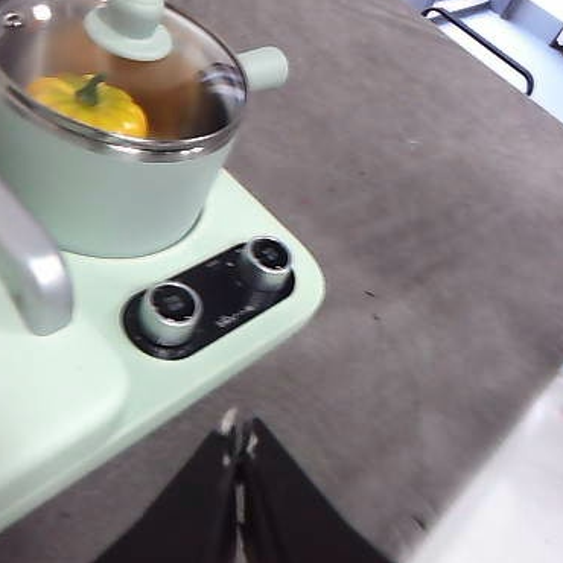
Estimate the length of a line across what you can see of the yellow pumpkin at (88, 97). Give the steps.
Real size: about 6.7 cm
Edge pixels: (39, 77), (146, 120)
Apparent size = sqrt((146 - 39)^2 + (120 - 77)^2) = 115 px
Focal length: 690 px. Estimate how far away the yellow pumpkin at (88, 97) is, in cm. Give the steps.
Depth = focal length * real size / apparent size = 690 * 6.7 / 115 = 40.2 cm
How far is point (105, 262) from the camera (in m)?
0.41
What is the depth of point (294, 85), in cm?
72.9
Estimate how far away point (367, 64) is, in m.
0.81
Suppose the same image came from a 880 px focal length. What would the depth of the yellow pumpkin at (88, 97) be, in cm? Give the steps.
Depth = focal length * real size / apparent size = 880 * 6.7 / 115 = 51.3 cm
